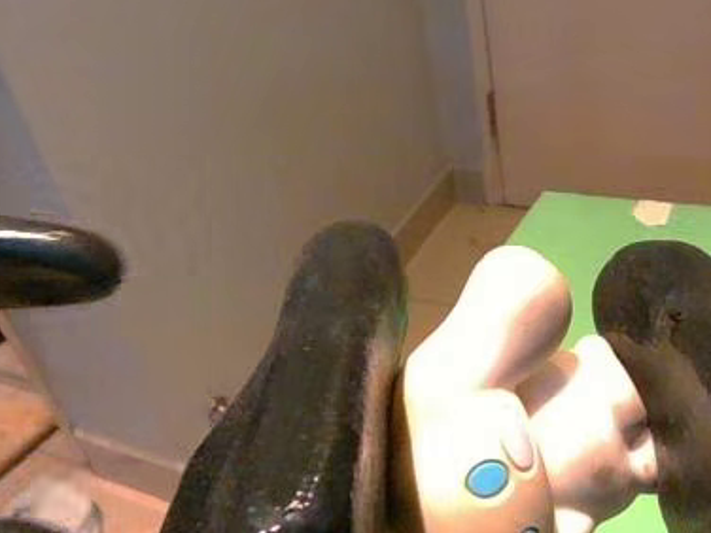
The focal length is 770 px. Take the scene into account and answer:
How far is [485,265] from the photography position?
0.318 ft

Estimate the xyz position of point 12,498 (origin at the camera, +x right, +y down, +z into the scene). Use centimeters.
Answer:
(-53.8, 36.6, 127.4)

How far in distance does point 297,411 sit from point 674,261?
0.05m

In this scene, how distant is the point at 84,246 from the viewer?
6.71 inches

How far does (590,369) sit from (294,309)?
3.8 cm

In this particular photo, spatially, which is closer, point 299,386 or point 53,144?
point 299,386

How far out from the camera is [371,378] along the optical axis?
7.2cm

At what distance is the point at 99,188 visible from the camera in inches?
36.41

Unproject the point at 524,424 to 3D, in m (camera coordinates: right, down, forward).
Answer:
(0.019, 0.018, 0.084)

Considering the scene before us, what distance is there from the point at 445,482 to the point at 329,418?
0.02m

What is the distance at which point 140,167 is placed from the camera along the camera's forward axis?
962 millimetres

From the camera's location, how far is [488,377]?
0.09 meters

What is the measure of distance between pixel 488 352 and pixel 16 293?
125 millimetres

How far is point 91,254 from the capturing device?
0.558ft

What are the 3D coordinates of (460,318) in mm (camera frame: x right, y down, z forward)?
(13, 6, 91)

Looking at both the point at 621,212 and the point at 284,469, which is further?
the point at 621,212

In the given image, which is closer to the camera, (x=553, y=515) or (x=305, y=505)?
(x=305, y=505)

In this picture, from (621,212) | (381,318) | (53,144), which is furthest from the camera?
(53,144)

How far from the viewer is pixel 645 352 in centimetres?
8.6

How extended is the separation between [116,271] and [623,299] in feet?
0.38

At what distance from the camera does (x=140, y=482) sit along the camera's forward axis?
1200 millimetres

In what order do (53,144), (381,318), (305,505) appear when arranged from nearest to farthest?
1. (305,505)
2. (381,318)
3. (53,144)

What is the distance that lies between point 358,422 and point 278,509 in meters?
0.01
